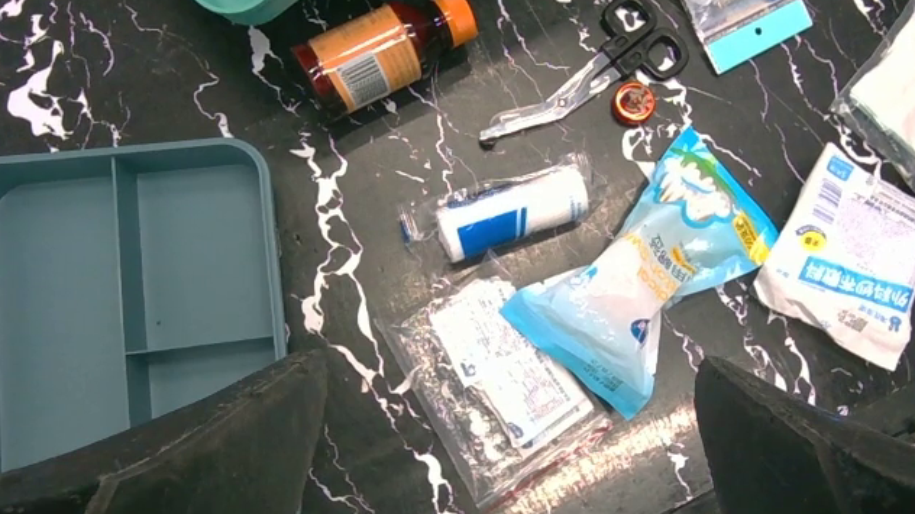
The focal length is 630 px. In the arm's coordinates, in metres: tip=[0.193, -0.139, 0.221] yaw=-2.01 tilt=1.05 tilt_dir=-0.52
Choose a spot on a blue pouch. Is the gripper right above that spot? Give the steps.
Blue pouch: pixel (697, 236)
Where the gripper would land: (464, 387)
Offset right in the picture ≈ 0.131 m
Offset up in the picture ≈ 0.085 m
Picture right, in the arm's axes = (cos(yaw), sin(yaw)) = (cos(-2.01), sin(-2.01)) = (-0.425, -0.905)
Picture up, in the arm's axes = (-sin(yaw), cos(yaw)) = (0.905, -0.425)
Move = offset right × picture right + offset up × picture up = 0.131 × (-0.425, -0.905) + 0.085 × (0.905, -0.425) = (0.021, -0.155) m
Goal = tip + move = (0.193, -0.139) + (0.021, -0.155) = (0.214, -0.294) m
Distance to move = √(0.021² + (-0.155)²) = 0.156 m
Lined up (within 0.02 m)? 0.156 ≥ 0.02, so no
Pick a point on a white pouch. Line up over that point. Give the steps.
White pouch: pixel (850, 255)
Where the gripper would land: (464, 387)
Offset right in the picture ≈ 0.230 m
Offset up in the picture ≈ 0.078 m
Picture right, in the arm's axes = (cos(yaw), sin(yaw)) = (cos(-2.01), sin(-2.01)) = (-0.425, -0.905)
Picture up, in the arm's axes = (-sin(yaw), cos(yaw)) = (0.905, -0.425)
Move = offset right × picture right + offset up × picture up = 0.230 × (-0.425, -0.905) + 0.078 × (0.905, -0.425) = (-0.027, -0.241) m
Goal = tip + move = (0.193, -0.139) + (-0.027, -0.241) = (0.166, -0.380) m
Distance to move = √((-0.027)² + (-0.241)²) = 0.243 m
Lined up to begin with (within 0.02 m)? 0.243 ≥ 0.02, so no
